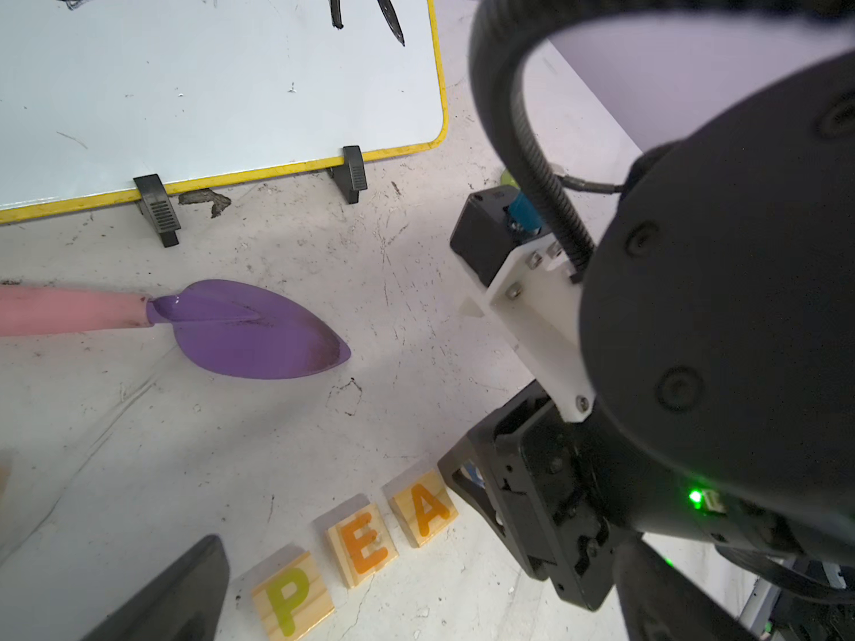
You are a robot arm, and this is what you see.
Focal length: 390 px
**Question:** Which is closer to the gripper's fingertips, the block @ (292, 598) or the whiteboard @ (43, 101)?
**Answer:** the block

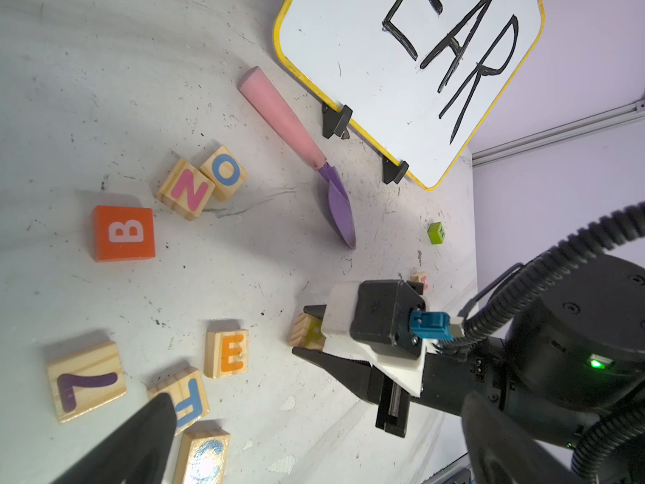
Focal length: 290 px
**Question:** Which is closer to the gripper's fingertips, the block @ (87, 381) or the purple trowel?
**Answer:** the block

